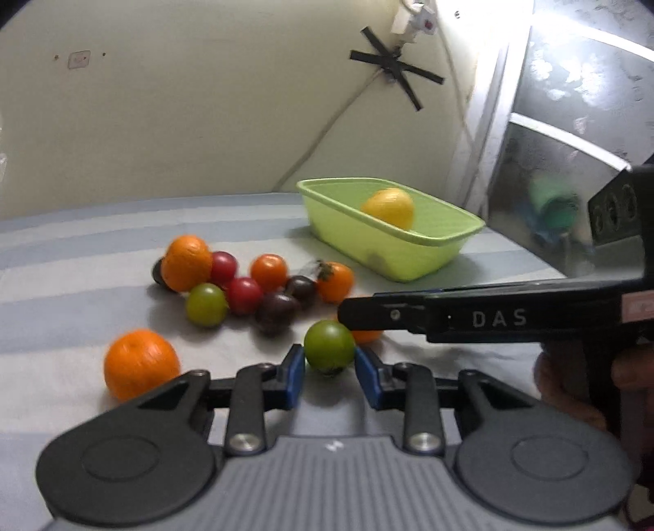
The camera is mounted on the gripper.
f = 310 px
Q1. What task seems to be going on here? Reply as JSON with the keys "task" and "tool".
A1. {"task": "picking up small fruits or vegetables from a table", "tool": "hand-held gripper"}

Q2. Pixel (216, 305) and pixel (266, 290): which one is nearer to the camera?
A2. pixel (216, 305)

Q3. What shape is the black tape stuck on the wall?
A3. A rough cross or star

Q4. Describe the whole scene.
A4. A black gripper reaches over a table with a striped grey and white cover, where a cluster of round fruits or vegetables in orange, red, green and dark colours lies. Behind them is a light green plastic basket with a yellow-orange item in it. A hand holds a black device marked DAS at the right, and a pale wall with a cable and black tape is in the background.

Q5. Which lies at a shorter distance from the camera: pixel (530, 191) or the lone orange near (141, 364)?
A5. the lone orange near (141, 364)

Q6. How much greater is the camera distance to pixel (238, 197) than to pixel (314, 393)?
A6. 262 millimeters

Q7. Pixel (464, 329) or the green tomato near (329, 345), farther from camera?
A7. the green tomato near (329, 345)

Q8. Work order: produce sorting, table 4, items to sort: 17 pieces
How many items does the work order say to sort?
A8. The work order says to sort 17 pieces.

